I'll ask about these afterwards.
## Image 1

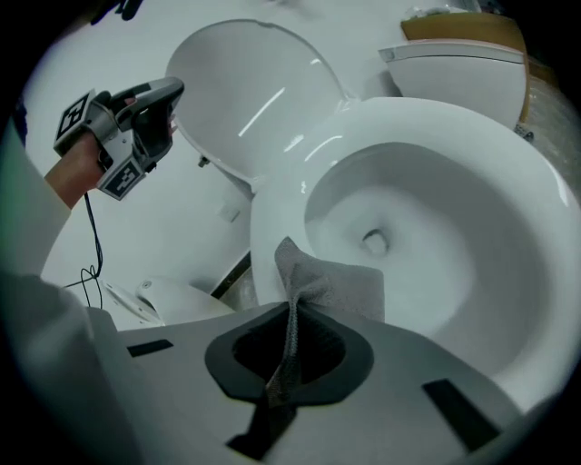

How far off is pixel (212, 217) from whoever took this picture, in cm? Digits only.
67.9
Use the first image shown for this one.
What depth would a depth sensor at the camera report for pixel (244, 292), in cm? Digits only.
89.1
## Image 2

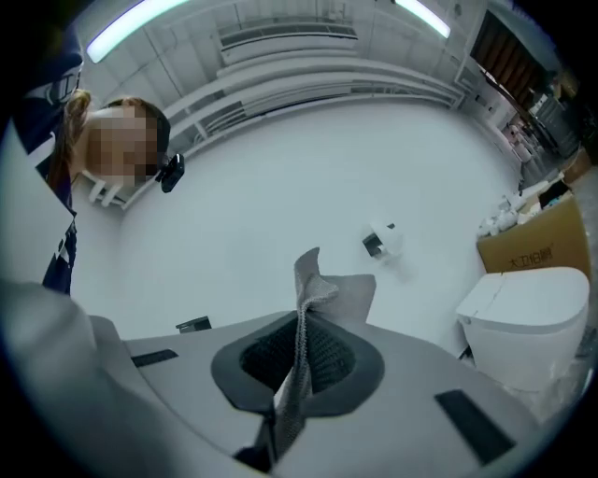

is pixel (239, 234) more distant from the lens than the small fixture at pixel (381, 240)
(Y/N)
Y
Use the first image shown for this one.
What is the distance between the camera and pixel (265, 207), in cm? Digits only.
22.4
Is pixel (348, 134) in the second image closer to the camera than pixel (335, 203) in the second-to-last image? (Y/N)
N
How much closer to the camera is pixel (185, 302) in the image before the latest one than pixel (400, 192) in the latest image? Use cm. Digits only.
34.7
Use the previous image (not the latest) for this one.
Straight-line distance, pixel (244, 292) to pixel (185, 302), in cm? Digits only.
41.5
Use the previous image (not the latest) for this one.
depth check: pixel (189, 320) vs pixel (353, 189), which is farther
pixel (189, 320)
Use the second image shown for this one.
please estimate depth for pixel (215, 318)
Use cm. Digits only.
70.4
